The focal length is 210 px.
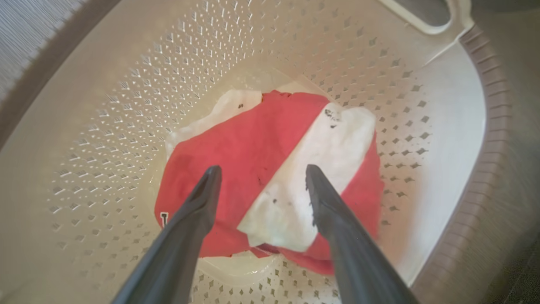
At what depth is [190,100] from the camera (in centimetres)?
20.5

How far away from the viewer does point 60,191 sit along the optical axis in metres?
0.14

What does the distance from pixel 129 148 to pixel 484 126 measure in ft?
0.86

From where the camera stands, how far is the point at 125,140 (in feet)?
0.57

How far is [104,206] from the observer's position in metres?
0.18

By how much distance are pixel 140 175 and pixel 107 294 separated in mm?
100

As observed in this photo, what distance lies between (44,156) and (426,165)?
25.7cm

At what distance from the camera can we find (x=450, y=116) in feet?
0.48

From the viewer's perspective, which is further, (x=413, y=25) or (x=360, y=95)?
(x=360, y=95)

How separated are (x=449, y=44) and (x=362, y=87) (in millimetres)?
79

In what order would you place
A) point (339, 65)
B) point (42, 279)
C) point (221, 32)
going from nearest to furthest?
point (42, 279), point (221, 32), point (339, 65)

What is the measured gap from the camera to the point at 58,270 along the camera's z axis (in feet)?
0.44

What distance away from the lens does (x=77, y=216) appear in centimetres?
15.6

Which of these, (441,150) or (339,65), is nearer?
(441,150)

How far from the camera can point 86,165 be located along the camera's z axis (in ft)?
0.50

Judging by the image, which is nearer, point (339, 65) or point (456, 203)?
point (456, 203)

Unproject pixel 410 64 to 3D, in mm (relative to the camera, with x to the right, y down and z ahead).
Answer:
(102, -64, 152)

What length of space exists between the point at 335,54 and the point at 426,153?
11.3 centimetres

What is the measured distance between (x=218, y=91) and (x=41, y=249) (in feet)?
0.59

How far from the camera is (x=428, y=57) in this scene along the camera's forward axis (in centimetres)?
14.0

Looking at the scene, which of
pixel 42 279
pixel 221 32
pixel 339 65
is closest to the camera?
pixel 42 279

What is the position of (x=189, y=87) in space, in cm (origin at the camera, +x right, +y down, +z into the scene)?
(-7.3, -5.9, 19.3)

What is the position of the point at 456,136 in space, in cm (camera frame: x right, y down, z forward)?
(12.9, -1.1, 14.4)
